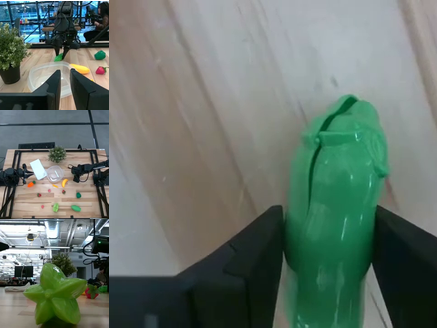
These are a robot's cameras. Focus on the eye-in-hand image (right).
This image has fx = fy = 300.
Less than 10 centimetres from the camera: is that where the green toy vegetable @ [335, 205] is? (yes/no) Yes.
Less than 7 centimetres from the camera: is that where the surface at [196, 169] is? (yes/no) No.
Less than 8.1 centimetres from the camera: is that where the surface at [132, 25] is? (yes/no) No.
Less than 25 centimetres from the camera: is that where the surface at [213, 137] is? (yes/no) Yes.
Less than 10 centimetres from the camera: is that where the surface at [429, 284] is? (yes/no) Yes.
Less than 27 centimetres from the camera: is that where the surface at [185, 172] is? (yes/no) Yes.
